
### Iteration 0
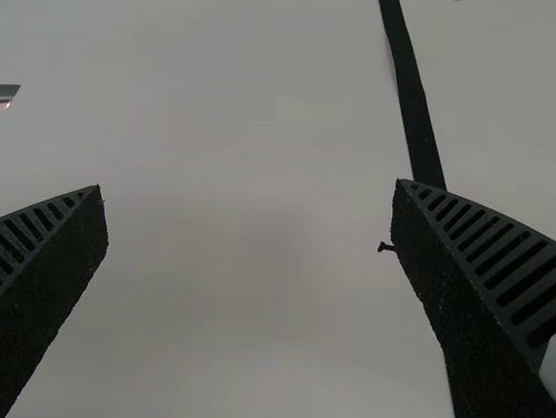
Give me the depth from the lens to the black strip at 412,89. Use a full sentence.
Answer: The black strip at 412,89 is at a depth of 41.8 centimeters.

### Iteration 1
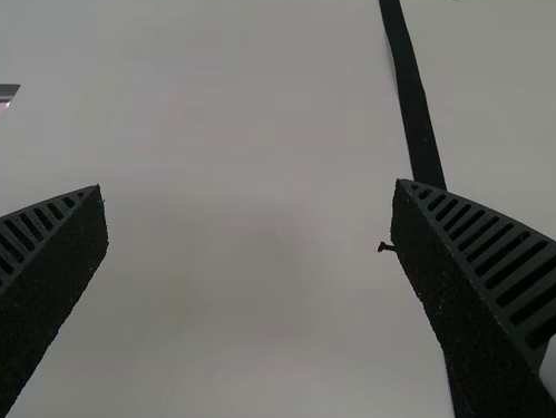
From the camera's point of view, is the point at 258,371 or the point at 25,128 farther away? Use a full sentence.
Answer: Looking at the point at 25,128 and the point at 258,371, the one further back is the point at 25,128.
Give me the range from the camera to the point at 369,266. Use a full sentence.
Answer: The camera sees the point at 369,266 at a depth of 30.8 centimeters.
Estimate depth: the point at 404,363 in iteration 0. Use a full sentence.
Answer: The distance between the lens and the point at 404,363 in iteration 0 is 27.0 centimeters.

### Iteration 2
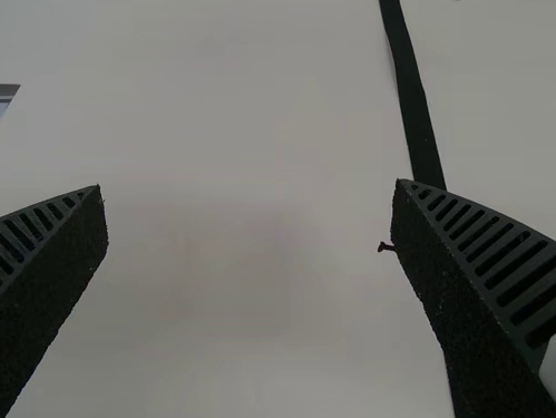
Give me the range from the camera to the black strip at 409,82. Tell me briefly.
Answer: The black strip at 409,82 sits 42.3 centimeters from the camera.
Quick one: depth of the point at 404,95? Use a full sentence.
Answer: The point at 404,95 has a depth from the camera of 41.2 centimeters.
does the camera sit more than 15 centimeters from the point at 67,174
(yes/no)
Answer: Yes
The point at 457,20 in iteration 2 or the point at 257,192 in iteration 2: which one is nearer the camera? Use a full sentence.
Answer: Of the point at 457,20 in iteration 2 and the point at 257,192 in iteration 2, the lower depth value goes to the point at 257,192 in iteration 2.
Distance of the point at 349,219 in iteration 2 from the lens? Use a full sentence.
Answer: From where the picture was taken, the point at 349,219 in iteration 2 is about 33.1 centimeters away.

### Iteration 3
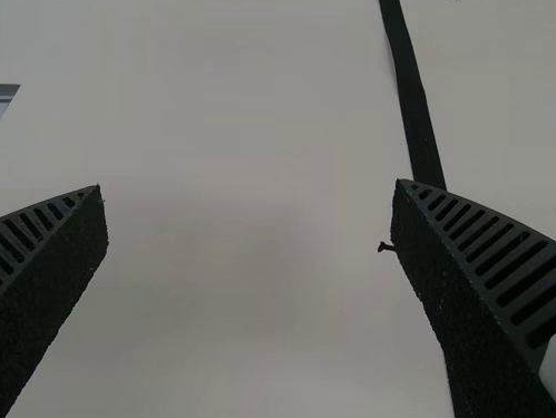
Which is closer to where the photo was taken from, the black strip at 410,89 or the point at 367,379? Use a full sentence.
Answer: In the comparison between the black strip at 410,89 and the point at 367,379, the closer to the camera is the point at 367,379.
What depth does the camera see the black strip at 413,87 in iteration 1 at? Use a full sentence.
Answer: The distance between the camera and the black strip at 413,87 in iteration 1 comes out to 41.9 centimeters.

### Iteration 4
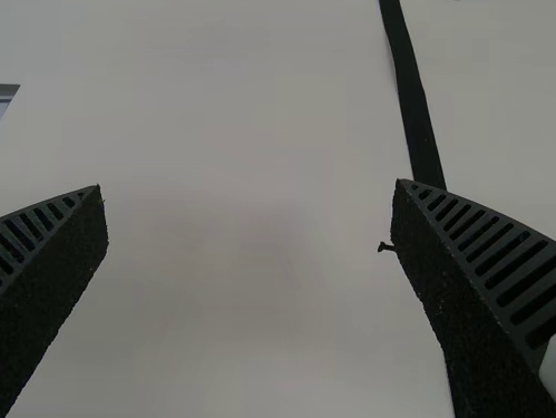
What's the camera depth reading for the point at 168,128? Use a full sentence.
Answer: From the lens, the point at 168,128 is about 38.5 centimeters away.
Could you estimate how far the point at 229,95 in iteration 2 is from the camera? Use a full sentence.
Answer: The point at 229,95 in iteration 2 lies at roughly 41.2 centimeters from the camera.
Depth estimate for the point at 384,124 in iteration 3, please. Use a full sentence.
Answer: The z-distance from the camera to the point at 384,124 in iteration 3 is 39.0 centimeters.
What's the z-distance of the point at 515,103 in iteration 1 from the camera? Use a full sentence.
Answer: Along the camera's viewing axis, the point at 515,103 in iteration 1 is 40.8 centimeters out.
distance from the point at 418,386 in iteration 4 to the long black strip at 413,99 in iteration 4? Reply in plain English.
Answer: Straight-line distance, the point at 418,386 in iteration 4 to the long black strip at 413,99 in iteration 4: 25.9 centimeters.
